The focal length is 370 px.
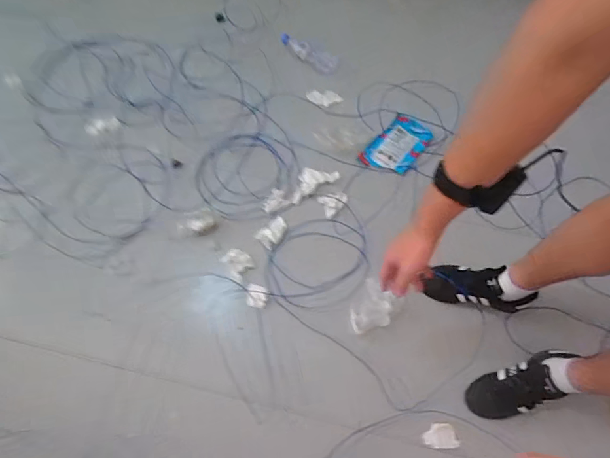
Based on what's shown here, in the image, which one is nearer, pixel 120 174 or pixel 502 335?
pixel 502 335

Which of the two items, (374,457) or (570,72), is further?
(374,457)

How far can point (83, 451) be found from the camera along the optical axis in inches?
34.08

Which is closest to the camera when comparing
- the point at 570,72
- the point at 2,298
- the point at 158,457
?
the point at 570,72

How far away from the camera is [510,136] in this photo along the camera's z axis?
0.373 meters

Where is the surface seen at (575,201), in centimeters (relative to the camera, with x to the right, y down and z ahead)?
(85.9, -8.8, 119.0)

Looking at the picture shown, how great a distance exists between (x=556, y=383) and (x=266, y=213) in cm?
82.3

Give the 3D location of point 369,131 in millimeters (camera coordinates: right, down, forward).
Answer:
(212, -321, 1231)

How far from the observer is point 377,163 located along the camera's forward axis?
3.895 ft

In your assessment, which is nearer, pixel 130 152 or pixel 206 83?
pixel 130 152

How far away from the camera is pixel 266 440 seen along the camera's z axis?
0.869 m

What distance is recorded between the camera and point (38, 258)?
3.539 feet

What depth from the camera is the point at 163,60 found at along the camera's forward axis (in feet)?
4.504

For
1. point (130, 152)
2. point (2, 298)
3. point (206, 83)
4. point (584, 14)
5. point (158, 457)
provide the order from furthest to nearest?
point (206, 83)
point (130, 152)
point (2, 298)
point (158, 457)
point (584, 14)

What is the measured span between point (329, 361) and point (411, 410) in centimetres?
22.3

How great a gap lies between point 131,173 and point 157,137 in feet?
0.470

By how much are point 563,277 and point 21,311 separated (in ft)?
4.355

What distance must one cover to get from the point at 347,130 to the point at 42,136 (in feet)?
3.277

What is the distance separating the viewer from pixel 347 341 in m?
0.982

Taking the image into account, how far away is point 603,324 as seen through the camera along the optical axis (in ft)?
3.275

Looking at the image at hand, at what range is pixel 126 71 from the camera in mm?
1363

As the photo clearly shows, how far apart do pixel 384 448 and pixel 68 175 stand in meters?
1.230

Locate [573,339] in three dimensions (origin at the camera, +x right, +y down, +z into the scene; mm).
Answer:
(716, 295, 1001)
